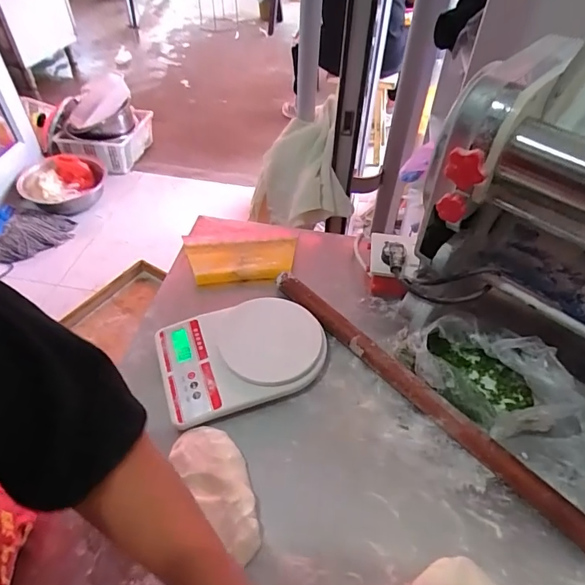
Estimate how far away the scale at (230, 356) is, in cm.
59.1
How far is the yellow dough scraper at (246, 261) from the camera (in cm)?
71.9
